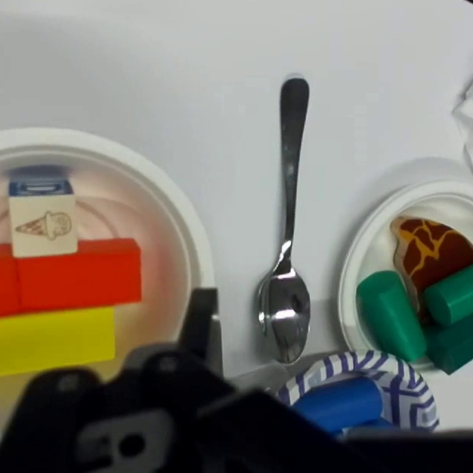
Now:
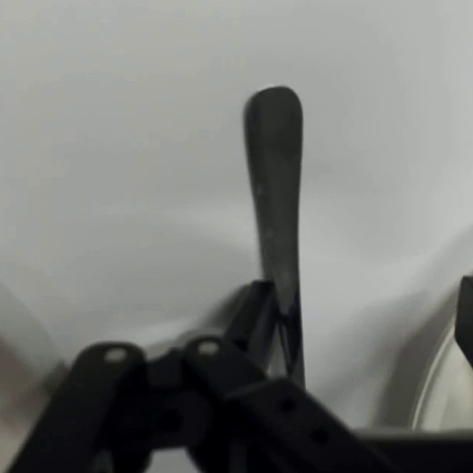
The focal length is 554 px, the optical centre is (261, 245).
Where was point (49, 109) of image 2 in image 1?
[201, 78]
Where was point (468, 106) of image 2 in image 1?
[407, 97]
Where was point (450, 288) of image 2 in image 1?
[384, 193]
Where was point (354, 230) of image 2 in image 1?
[333, 153]
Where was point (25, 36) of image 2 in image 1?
[196, 47]
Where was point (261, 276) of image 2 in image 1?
[282, 167]
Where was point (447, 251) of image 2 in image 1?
[385, 173]
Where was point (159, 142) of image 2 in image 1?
[244, 97]
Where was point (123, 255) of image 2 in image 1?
[222, 145]
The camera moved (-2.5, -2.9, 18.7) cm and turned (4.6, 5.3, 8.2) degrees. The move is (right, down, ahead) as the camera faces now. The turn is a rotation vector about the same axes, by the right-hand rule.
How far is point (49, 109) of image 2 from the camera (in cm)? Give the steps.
Match in image 1: (201, 78)
Lens distortion: small
Corrected for the turn = (201, 78) rotated by (-4.6, -5.3, -8.2) degrees = (130, 137)
Parallax in x = 130 - 49 = 81 px
Pixels from centre = 130 - 261 = -131 px
Depth = (focal length * move right - pixels from centre * move ahead) / parallax = (554 * (-2.5) - (-131) * 18.7) / 81 = (-1385 - (-2449.7)) / 81 = 1064.7 / 81 = 13.1 cm
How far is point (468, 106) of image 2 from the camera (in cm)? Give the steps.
Match in image 1: (407, 97)
Lens distortion: small
Corrected for the turn = (407, 97) rotated by (-4.6, -5.3, -8.2) degrees = (333, 131)
Parallax in x = 333 - 468 = -135 px
Pixels from centre = 333 - 261 = 72 px
Depth = (focal length * move right - pixels from centre * move ahead) / parallax = (554 * (-2.5) - 72 * 18.7) / (-135) = (-1385 - 1346.4) / (-135) = -2731.4 / (-135) = 20.2 cm
